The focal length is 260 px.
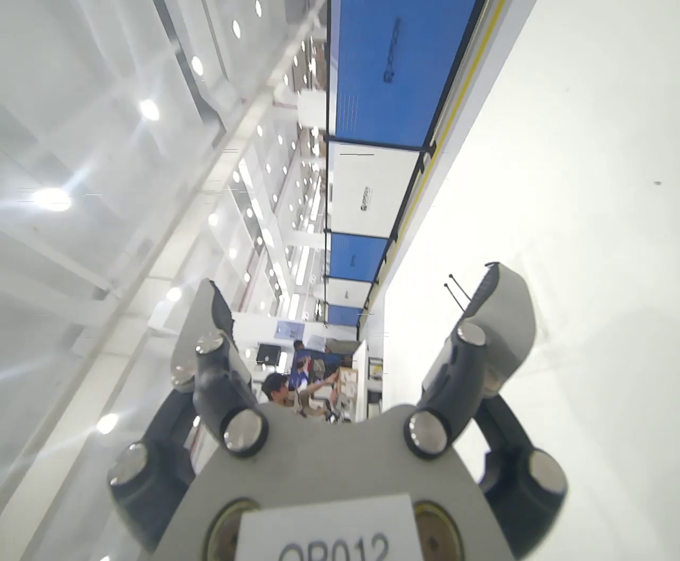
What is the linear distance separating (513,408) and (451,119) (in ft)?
7.50

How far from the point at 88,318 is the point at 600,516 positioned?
5.43m

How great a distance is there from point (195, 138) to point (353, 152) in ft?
13.12

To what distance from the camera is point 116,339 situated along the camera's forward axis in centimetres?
382.3

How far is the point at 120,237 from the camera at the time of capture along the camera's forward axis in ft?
12.24

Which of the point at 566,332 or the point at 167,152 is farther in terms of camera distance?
the point at 167,152

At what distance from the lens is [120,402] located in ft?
12.32

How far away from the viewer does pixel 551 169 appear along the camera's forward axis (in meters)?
0.23

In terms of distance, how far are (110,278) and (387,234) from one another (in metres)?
4.40

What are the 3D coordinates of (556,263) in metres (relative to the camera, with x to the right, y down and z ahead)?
(0.191, -0.004, 0.217)

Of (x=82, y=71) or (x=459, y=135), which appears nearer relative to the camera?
(x=459, y=135)

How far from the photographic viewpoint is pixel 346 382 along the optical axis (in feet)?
6.23

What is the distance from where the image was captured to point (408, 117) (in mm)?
2134

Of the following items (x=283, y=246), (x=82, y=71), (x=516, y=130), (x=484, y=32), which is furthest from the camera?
(x=283, y=246)

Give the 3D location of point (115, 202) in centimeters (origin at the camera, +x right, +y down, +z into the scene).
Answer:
(-351.0, -101.3, 358.5)

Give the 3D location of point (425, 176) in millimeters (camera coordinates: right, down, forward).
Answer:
(830, -938, 2438)

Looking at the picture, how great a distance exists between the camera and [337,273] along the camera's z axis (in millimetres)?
4344

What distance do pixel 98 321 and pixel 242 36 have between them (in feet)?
20.15

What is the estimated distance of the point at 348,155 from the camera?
2500mm

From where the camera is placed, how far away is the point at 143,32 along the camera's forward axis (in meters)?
3.50

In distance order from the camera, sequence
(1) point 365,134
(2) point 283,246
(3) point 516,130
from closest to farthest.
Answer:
(3) point 516,130 < (1) point 365,134 < (2) point 283,246

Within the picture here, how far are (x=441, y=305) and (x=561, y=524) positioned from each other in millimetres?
290

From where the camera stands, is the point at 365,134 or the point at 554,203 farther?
the point at 365,134
